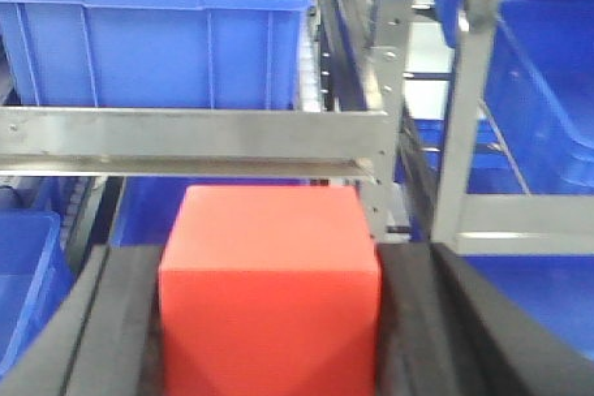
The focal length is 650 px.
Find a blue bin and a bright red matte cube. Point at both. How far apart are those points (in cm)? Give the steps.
Blue bin: at (151, 18), depth ≈ 68.9 cm
Bright red matte cube: at (270, 275), depth ≈ 9.0 cm
Gap in the image plane ≈ 17.5 cm
Depth gap = 68.9 - 9.0 = 59.9 cm
Total distance = √(gap in the image plane² + depth gap²) = √(17.5² + 59.9²) = 62.4 cm
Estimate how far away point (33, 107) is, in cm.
74.9
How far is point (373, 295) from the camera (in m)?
0.093
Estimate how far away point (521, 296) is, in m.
1.260
